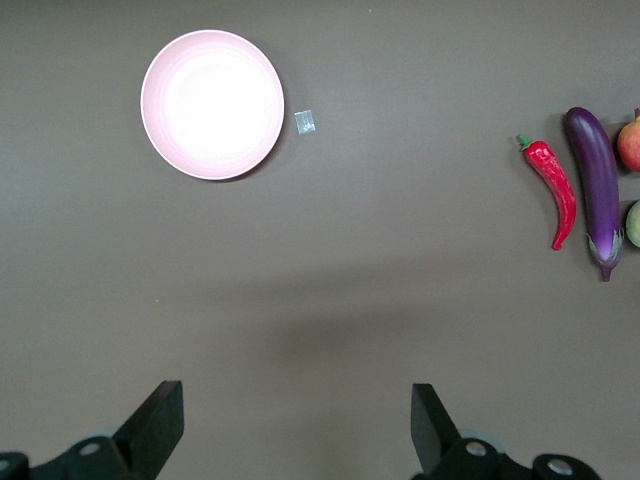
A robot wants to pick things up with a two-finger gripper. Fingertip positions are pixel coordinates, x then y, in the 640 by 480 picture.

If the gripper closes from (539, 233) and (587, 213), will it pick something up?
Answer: No

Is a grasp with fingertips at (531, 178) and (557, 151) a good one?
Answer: Yes

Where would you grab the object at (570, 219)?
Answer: [[542, 194], [572, 180]]

